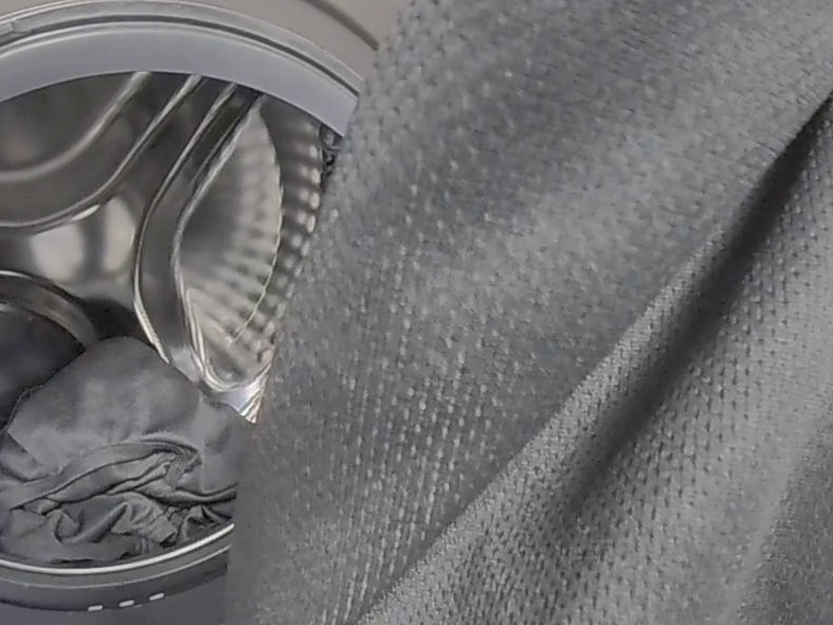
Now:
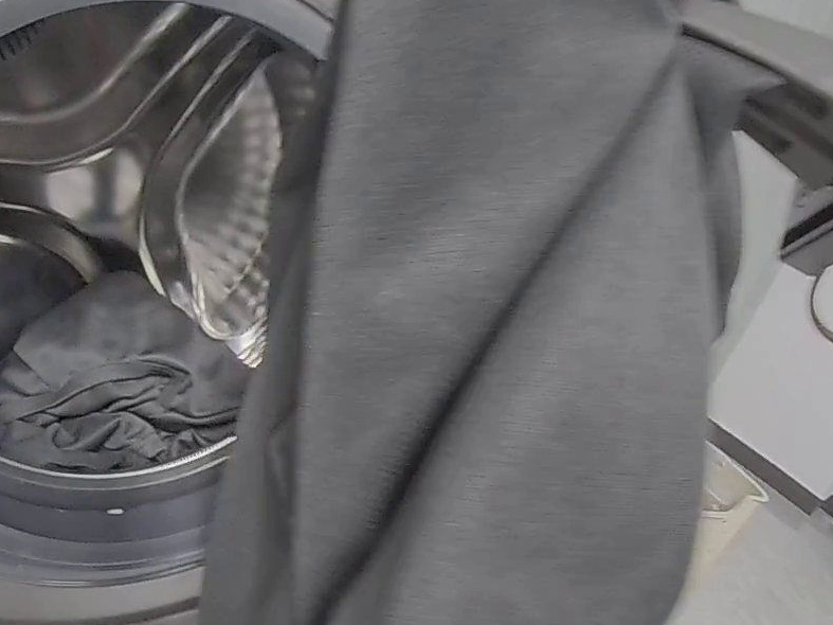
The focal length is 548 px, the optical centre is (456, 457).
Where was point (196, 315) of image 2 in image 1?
[199, 372]
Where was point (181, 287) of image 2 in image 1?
[182, 343]
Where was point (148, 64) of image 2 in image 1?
[139, 104]
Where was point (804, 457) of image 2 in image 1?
hidden
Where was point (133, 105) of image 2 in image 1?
[124, 151]
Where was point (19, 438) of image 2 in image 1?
[20, 530]
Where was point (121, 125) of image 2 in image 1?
[111, 175]
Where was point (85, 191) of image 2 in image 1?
[75, 246]
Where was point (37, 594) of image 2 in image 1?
out of view
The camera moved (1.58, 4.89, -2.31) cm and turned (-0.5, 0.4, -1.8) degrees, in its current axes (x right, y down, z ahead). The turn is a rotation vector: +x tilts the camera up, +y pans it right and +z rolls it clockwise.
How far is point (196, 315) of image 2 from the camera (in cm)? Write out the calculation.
In image 1: (199, 372)
Lens distortion: too large to triangulate
Depth by eye: about 54.1 cm
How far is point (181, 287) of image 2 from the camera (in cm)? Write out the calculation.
In image 1: (182, 343)
Lens distortion: too large to triangulate
Depth by eye: about 50.3 cm
